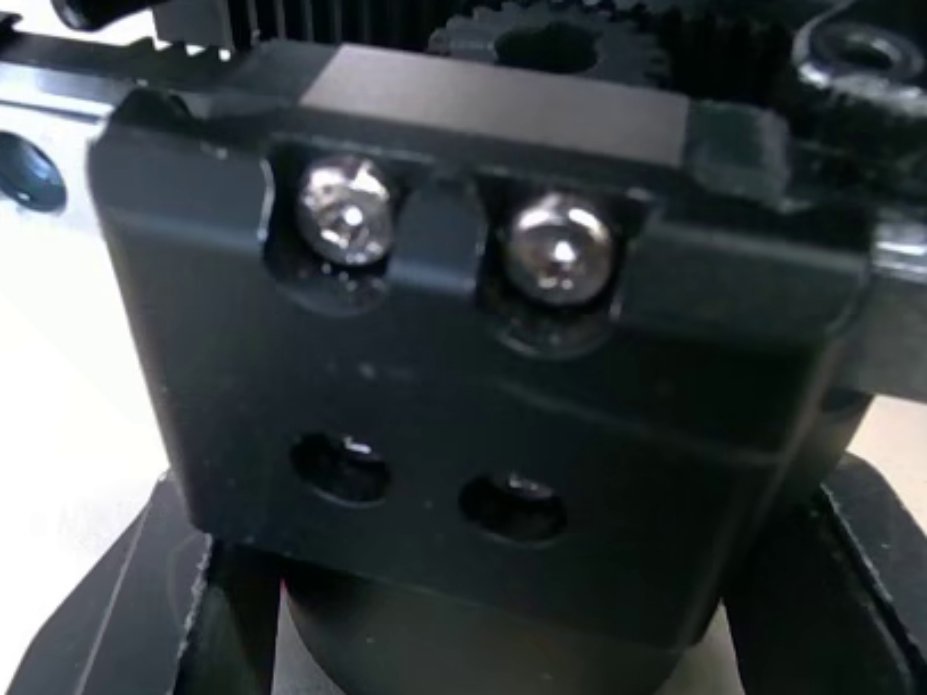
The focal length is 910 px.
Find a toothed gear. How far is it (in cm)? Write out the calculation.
Pixel: (565, 39)
Opposite edges: (450, 23), (667, 54)
Apparent span = sqrt((667 - 450)**2 + (54 - 23)**2) = 219 px
Actual span ~ 1.5 cm
Distance = focal length * actual span / apparent span = 910 * 1.5 / 219 = 6.2 cm
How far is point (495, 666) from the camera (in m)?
0.08
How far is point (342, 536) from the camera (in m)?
0.06
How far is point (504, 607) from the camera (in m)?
0.06
